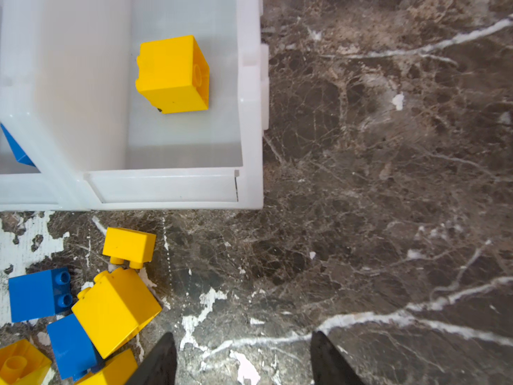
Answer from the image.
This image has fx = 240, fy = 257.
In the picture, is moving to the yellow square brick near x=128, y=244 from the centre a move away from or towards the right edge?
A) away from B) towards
A
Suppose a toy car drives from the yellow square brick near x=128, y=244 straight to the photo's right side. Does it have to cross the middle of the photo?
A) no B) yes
B
